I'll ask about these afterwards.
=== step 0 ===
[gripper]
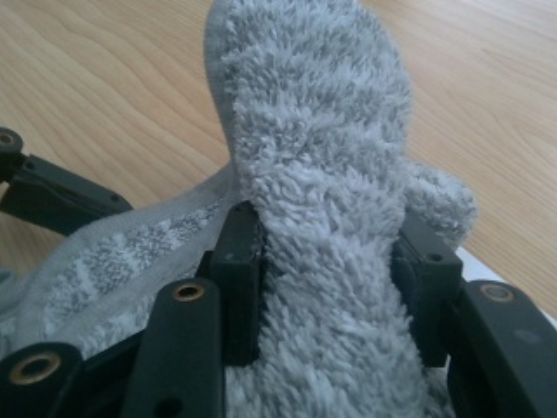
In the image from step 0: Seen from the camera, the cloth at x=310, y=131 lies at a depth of 89 mm.
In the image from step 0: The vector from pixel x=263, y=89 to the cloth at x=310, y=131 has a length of 16 mm.
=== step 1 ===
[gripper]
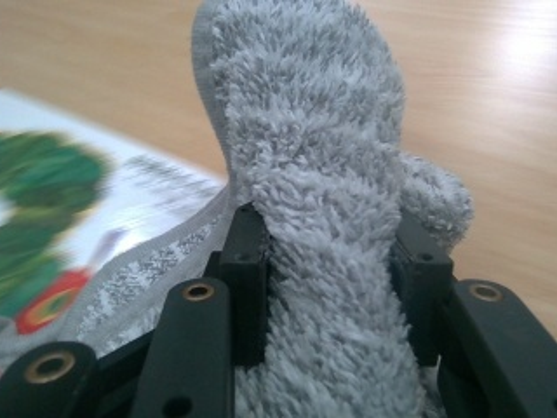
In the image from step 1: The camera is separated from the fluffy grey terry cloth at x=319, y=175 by 86 mm.
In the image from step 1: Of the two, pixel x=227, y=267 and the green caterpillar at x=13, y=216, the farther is the green caterpillar at x=13, y=216.
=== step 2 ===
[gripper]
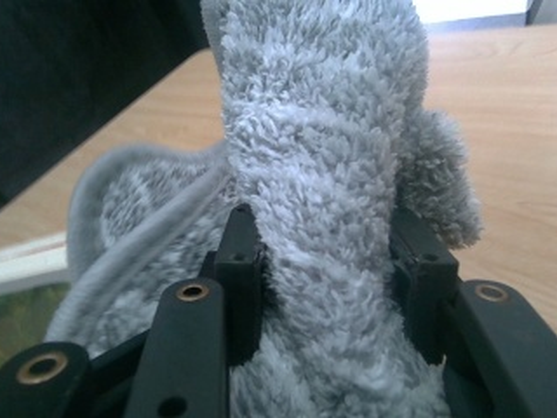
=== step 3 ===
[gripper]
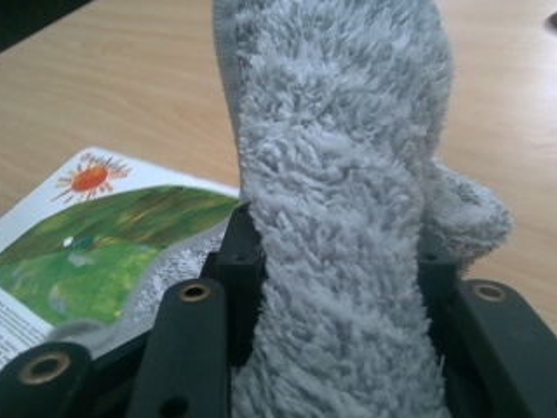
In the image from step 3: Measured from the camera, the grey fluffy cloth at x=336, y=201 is 72 mm away.
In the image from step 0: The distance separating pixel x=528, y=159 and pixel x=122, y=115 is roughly 203 mm.
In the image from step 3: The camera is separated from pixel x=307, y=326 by 68 mm.
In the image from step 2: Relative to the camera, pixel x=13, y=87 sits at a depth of 1000 mm.
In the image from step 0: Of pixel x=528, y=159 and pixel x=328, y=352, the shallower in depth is pixel x=328, y=352.
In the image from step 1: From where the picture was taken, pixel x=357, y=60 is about 93 mm away.
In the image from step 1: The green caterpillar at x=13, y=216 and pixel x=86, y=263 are 49 mm apart.
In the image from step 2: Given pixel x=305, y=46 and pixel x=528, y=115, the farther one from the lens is pixel x=528, y=115.
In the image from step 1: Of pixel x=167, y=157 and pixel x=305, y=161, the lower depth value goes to pixel x=305, y=161.
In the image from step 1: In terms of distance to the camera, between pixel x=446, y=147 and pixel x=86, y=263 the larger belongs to pixel x=446, y=147.
